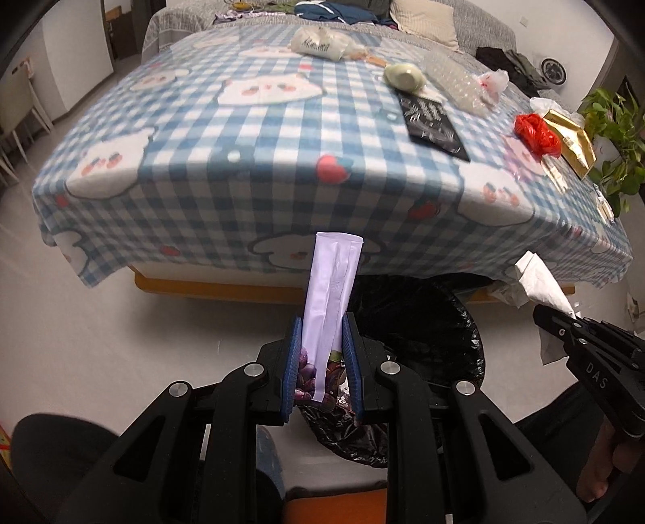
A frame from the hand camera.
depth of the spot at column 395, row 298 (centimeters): 39.3
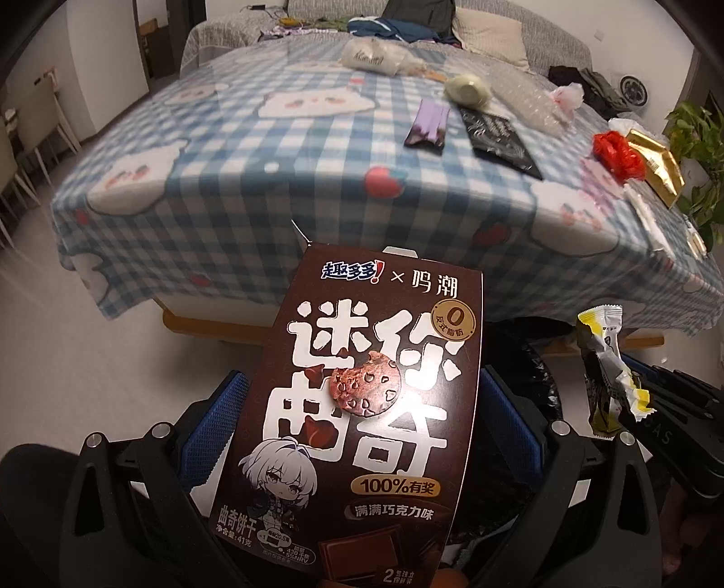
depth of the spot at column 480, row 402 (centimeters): 10.1
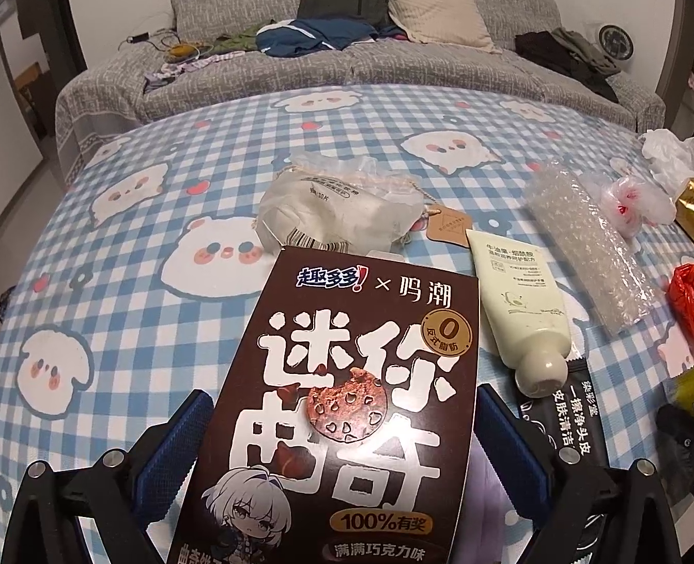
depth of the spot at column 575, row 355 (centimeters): 15.8
